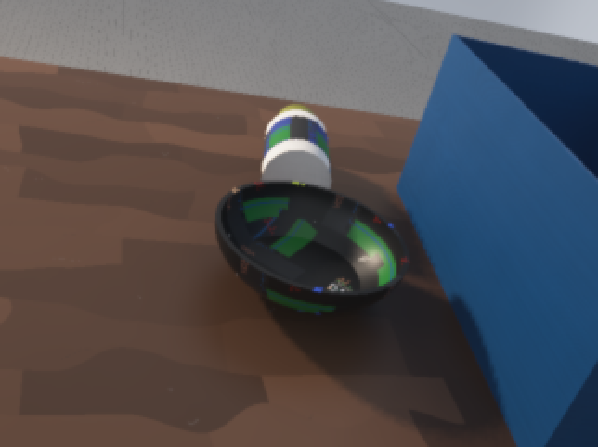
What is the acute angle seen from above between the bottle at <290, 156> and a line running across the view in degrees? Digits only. 90
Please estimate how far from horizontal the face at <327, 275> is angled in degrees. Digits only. 0
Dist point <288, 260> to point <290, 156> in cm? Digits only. 7.4
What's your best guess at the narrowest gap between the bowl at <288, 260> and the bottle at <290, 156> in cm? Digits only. 2.1
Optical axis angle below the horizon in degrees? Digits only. 30
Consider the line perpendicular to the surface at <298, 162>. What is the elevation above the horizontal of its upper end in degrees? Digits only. 0
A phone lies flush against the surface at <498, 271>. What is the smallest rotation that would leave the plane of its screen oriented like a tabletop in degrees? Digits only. 90
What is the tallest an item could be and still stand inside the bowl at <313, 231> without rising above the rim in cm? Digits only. 2.6
